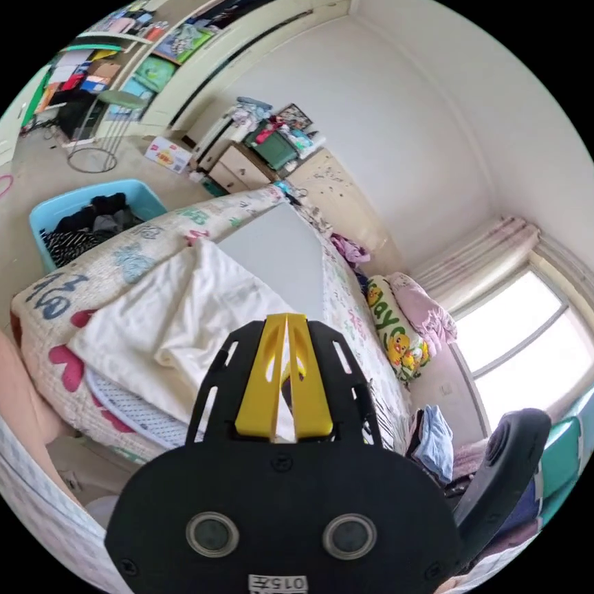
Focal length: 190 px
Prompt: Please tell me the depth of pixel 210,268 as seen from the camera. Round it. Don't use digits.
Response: fourteen inches

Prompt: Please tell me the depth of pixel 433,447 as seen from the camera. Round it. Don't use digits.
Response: twenty-three inches

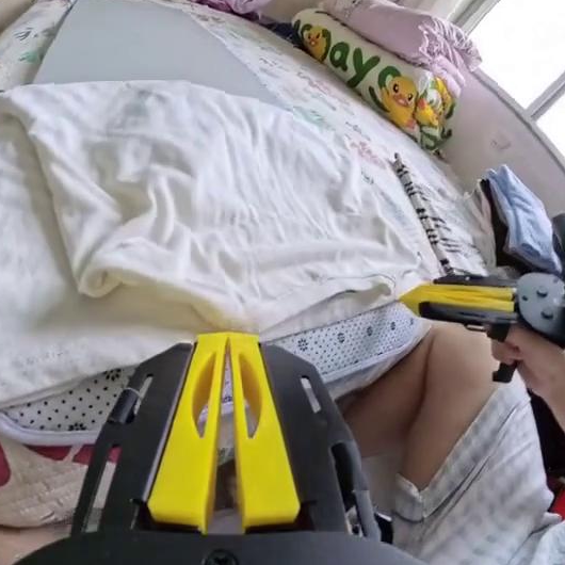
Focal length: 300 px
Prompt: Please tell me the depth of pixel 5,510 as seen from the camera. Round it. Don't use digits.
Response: four inches

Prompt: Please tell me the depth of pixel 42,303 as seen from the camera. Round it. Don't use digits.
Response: five inches

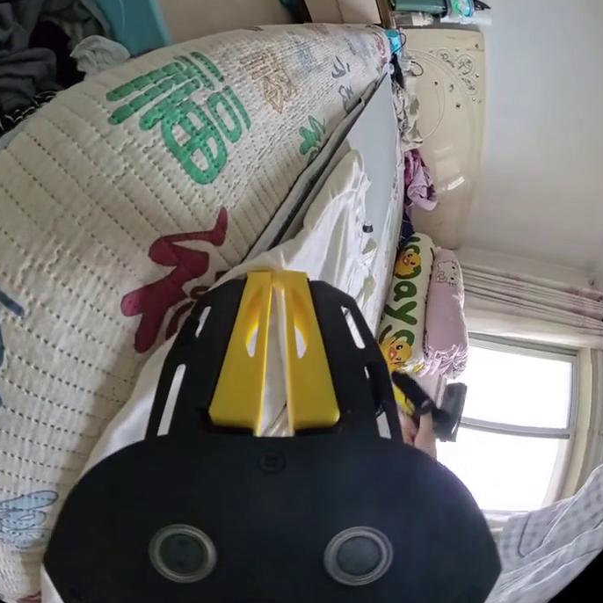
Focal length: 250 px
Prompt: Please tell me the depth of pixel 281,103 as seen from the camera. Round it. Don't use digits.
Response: eight inches

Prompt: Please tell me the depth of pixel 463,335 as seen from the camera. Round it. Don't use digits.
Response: forty-seven inches

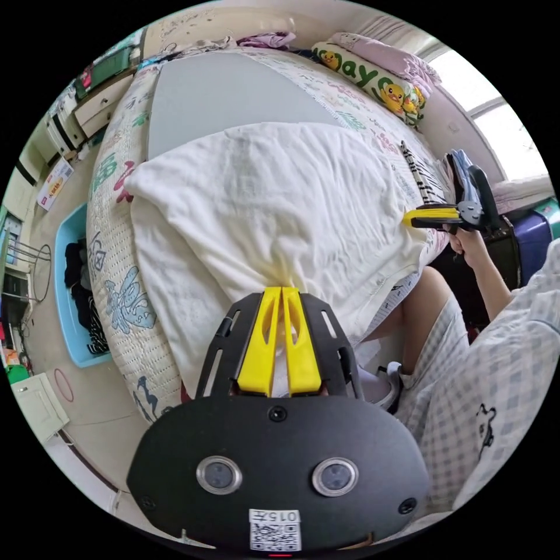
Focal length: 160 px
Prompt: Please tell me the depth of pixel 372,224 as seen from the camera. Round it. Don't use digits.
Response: nine inches

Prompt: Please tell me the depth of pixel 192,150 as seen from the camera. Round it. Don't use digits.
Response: six inches

